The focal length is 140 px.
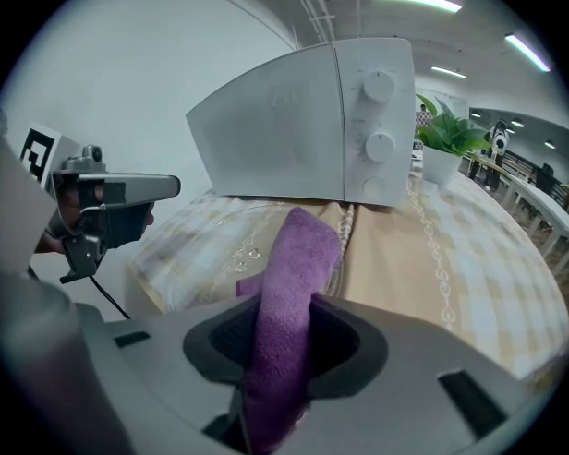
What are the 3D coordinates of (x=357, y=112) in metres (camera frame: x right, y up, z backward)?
(0.095, 0.151, -0.138)

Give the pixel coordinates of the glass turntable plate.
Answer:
(208,241)

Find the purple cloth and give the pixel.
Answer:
(292, 269)

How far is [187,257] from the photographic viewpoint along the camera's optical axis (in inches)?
8.63

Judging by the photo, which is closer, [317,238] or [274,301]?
[274,301]

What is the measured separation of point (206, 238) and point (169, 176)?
0.514 feet

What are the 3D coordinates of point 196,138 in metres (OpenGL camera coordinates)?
(-0.228, 0.229, -0.291)

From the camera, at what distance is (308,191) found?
256 millimetres

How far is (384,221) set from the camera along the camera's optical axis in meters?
0.192

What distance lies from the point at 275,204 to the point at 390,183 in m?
0.221

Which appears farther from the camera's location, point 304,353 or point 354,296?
point 354,296

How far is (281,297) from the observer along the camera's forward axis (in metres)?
0.075

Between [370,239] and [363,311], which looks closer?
[363,311]

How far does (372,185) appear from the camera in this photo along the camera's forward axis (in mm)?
190

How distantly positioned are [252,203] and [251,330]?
294 millimetres

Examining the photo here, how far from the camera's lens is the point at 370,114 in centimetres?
13.3

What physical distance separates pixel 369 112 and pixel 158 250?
0.465m

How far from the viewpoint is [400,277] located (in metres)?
0.120

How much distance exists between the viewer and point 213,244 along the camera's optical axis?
0.234 m
